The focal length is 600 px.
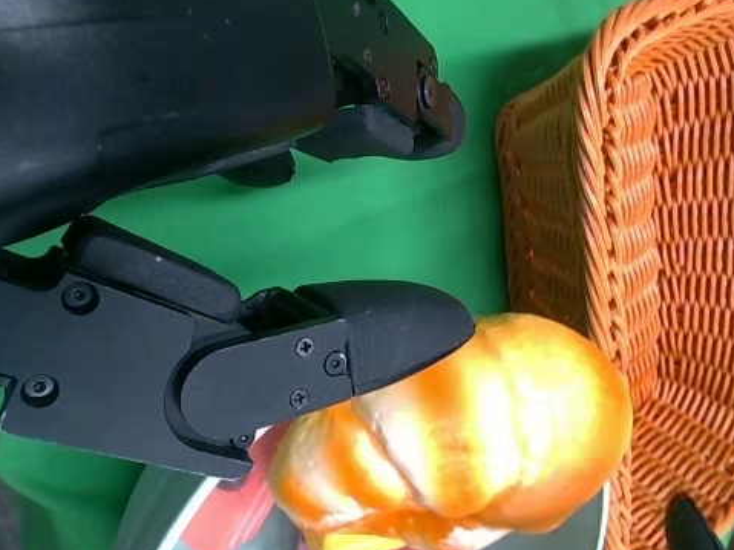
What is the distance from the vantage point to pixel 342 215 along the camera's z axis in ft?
0.854

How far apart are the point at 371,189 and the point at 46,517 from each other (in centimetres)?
18.3

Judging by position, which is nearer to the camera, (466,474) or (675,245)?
(466,474)

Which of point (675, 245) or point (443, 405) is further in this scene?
point (675, 245)

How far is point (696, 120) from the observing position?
0.348 metres

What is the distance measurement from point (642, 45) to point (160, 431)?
0.208 metres

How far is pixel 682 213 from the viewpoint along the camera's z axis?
1.215 feet

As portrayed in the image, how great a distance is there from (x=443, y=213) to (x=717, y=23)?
0.481 feet

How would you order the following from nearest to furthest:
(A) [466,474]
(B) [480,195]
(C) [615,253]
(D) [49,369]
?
(D) [49,369], (A) [466,474], (C) [615,253], (B) [480,195]

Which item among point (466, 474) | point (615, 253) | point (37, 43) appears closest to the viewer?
point (37, 43)

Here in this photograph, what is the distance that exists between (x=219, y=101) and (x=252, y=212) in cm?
16.1

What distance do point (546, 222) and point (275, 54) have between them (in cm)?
21.2

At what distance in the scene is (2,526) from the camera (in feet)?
2.528

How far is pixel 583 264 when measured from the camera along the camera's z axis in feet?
0.786

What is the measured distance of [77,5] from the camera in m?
0.064

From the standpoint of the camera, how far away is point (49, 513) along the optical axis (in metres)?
0.214

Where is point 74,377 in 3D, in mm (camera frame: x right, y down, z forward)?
(-48, 17, 96)

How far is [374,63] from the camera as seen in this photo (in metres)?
0.156

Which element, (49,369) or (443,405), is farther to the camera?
(443,405)

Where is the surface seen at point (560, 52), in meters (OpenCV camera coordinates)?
(0.100, -0.116, 0.316)

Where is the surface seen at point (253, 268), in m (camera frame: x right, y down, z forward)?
(-0.046, -0.002, 0.242)

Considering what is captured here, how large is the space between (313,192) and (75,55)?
0.613ft

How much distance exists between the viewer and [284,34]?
87 mm
